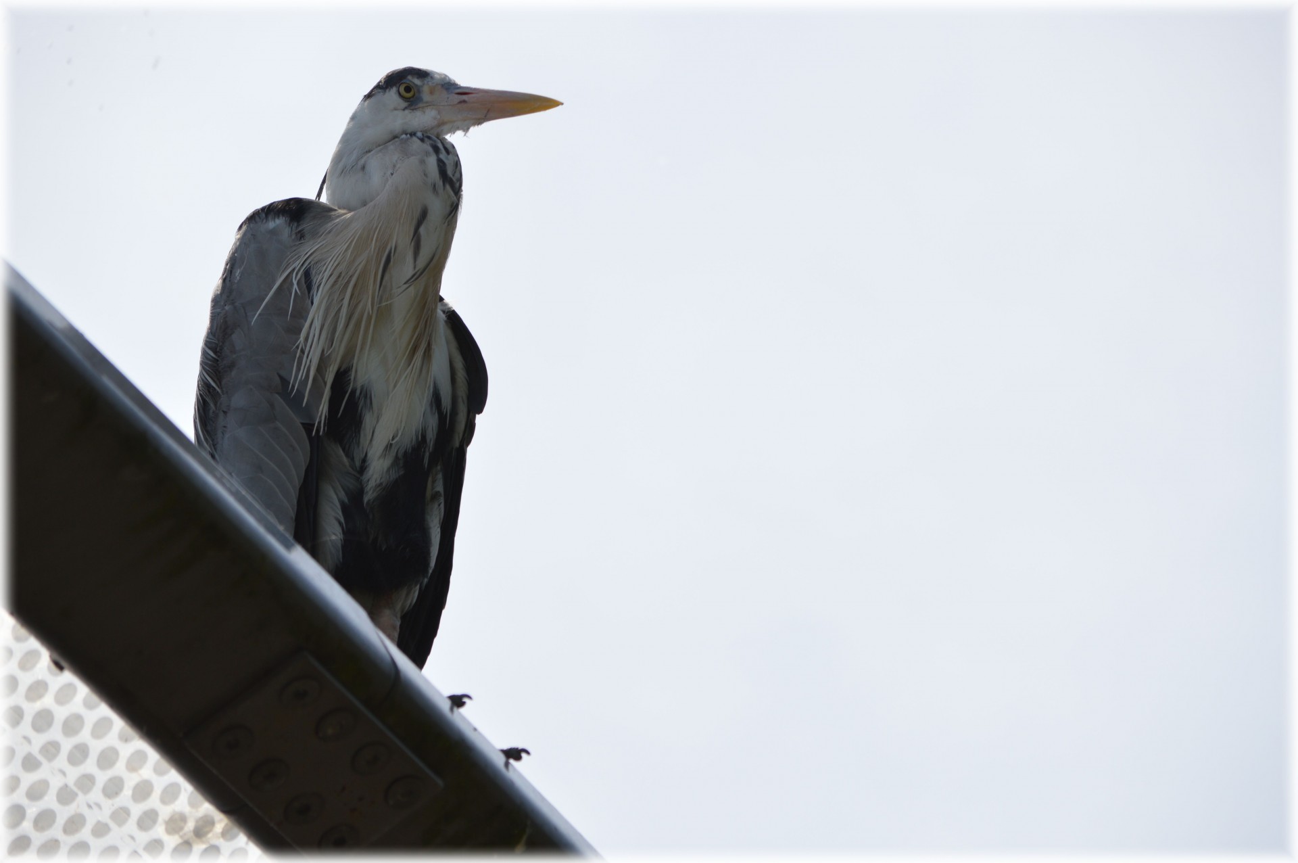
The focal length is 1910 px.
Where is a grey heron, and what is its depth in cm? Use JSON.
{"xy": [359, 357], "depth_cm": 184.7}
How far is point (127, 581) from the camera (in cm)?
104.9
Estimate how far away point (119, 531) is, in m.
1.041
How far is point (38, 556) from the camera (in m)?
1.039
